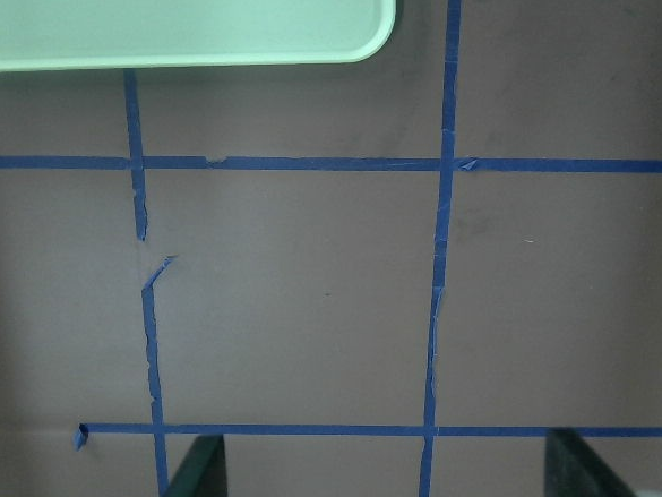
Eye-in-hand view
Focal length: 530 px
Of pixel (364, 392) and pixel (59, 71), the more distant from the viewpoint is pixel (364, 392).
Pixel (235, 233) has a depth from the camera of 42.8 centimeters.
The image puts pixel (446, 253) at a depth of 42.8 centimeters.
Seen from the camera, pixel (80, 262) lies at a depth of 43.5 centimeters.
